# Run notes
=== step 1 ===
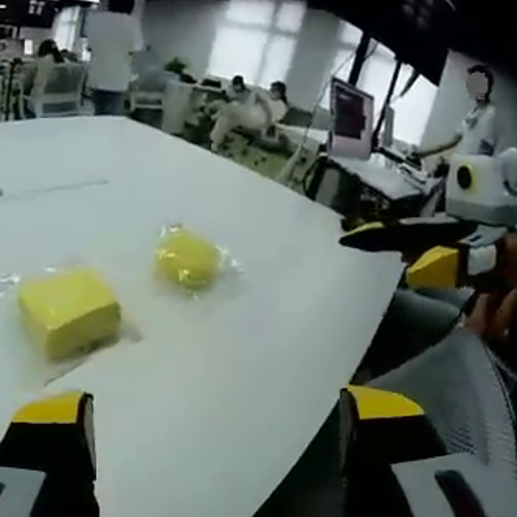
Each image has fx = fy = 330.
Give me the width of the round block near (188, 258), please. About 87 mm.
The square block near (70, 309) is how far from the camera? About 276 mm.
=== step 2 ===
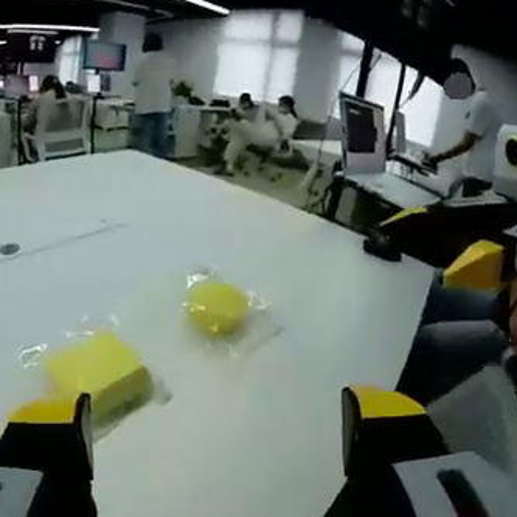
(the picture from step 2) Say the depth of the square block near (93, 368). About 283 mm.
